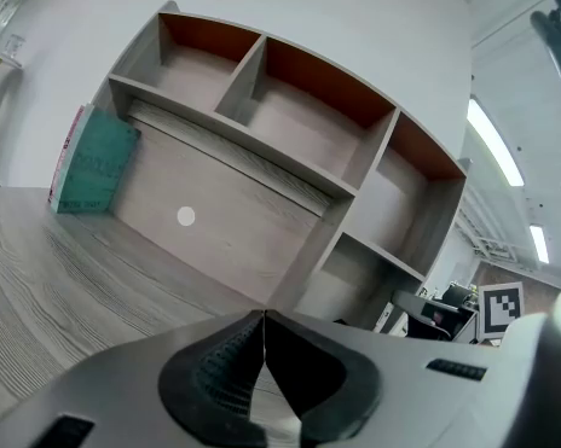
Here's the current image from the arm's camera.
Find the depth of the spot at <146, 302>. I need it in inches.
9.5 in
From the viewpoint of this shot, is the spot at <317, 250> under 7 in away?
no
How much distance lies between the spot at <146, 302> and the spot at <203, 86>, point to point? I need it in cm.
51.3 cm
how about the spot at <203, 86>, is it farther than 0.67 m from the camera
no
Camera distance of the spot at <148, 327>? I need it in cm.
20.2 cm
